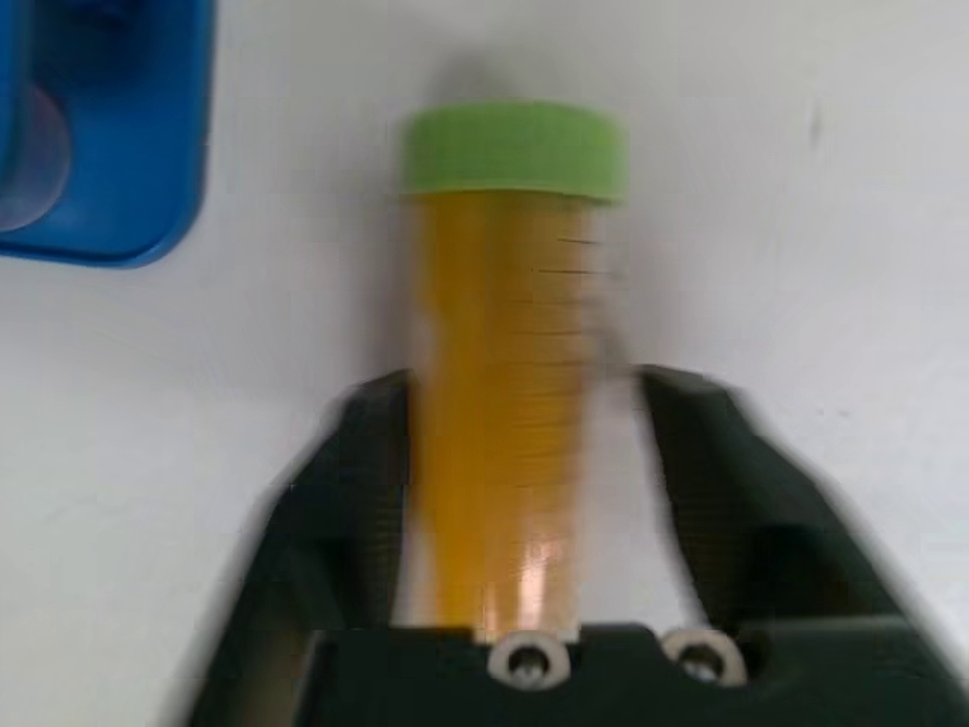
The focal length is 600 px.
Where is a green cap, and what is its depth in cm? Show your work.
Pixel: (512, 144)
Edge pixels: (513, 189), (517, 101)
Size in pixels = sqrt((517 - 513)^2 + (189 - 101)^2) = 88 px
Physical size ≈ 1.2 cm
Distance = focal length * physical size / size in pixels = 600 * 1.2 / 88 = 8.2 cm
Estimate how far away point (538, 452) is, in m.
0.099
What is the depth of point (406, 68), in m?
0.108
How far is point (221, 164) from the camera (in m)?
0.110
